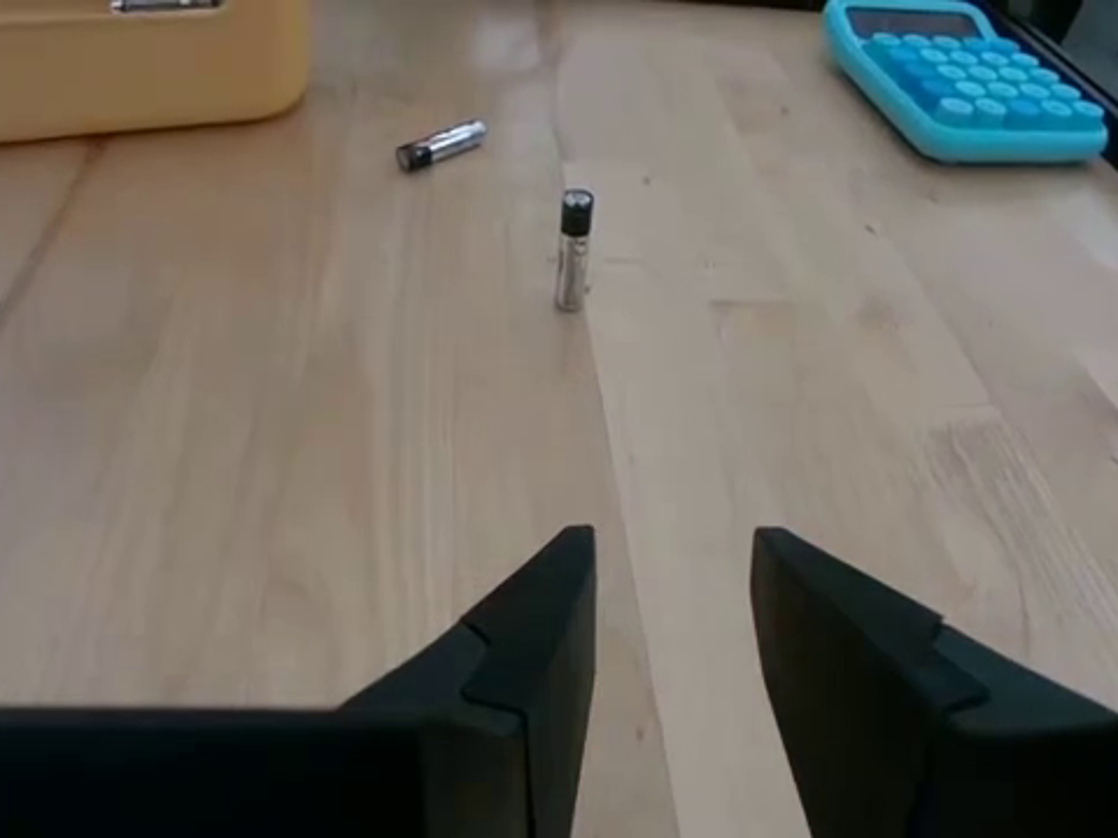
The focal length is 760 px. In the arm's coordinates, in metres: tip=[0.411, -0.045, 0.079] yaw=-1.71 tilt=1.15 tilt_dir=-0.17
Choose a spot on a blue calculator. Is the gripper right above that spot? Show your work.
Blue calculator: pixel (972, 101)
Where the gripper would land: (621, 768)
Error right in the picture ≈ 0.174 m
Error up in the picture ≈ 0.313 m
Picture right, in the arm's axes = (cos(yaw), sin(yaw)) = (cos(-1.71), sin(-1.71)) = (-0.139, -0.990)
Picture up, in the arm's axes = (-sin(yaw), cos(yaw)) = (0.990, -0.139)
Move = error right × picture right + error up × picture up = 0.174 × (-0.139, -0.990) + 0.313 × (0.990, -0.139) = (0.286, -0.216) m
Target = tip + move = (0.411, -0.045) + (0.286, -0.216) = (0.697, -0.261) m
Length of the move = √(0.286² + (-0.216)²) = 0.358 m
Lined up (within 0.02 m)? 0.358 ≥ 0.02, so no
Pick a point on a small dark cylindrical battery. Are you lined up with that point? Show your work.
Small dark cylindrical battery: pixel (460, 138)
Where the gripper would land: (621, 768)
Error right in the picture ≈ -0.072 m
Error up in the picture ≈ 0.259 m
Picture right, in the arm's axes = (cos(yaw), sin(yaw)) = (cos(-1.71), sin(-1.71)) = (-0.139, -0.990)
Picture up, in the arm's axes = (-sin(yaw), cos(yaw)) = (0.990, -0.139)
Move = error right × picture right + error up × picture up = -0.072 × (-0.139, -0.990) + 0.259 × (0.990, -0.139) = (0.266, 0.035) m
Target = tip + move = (0.411, -0.045) + (0.266, 0.035) = (0.677, -0.010) m
Length of the move = √(0.266² + 0.035²) = 0.268 m
Lined up (within 0.02 m)? 0.268 ≥ 0.02, so no
